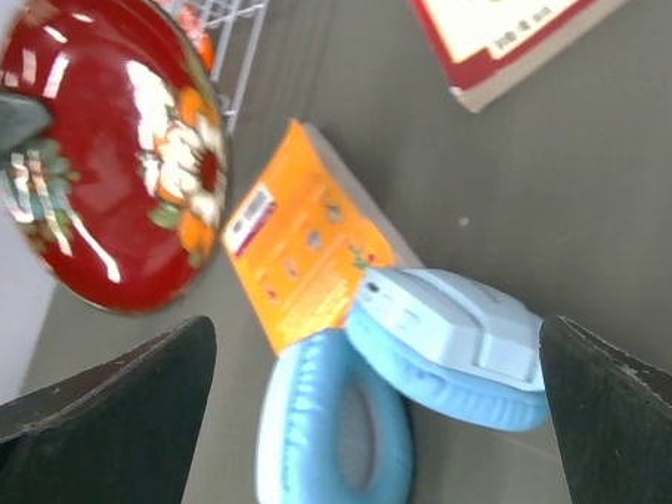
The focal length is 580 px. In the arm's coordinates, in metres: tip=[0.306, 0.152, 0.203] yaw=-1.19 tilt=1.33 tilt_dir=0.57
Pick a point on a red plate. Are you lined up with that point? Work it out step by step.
Red plate: at (114, 198)
Spot straight below the gripper: (610, 404)
Error right in the image ≈ -0.174 m
Error up in the image ≈ 0.095 m
Image right, in the arm's axes = (cos(yaw), sin(yaw)) = (cos(-1.19), sin(-1.19)) = (0.372, -0.928)
Image up, in the arm's axes = (-sin(yaw), cos(yaw)) = (0.928, 0.372)
Move = error right × image right + error up × image up = -0.174 × (0.372, -0.928) + 0.095 × (0.928, 0.372) = (0.023, 0.197) m
Target = tip + move = (0.306, 0.152) + (0.023, 0.197) = (0.329, 0.349) m
Length of the move = √(0.023² + 0.197²) = 0.198 m
Lined up (within 0.02 m)? 0.198 ≥ 0.02, so no
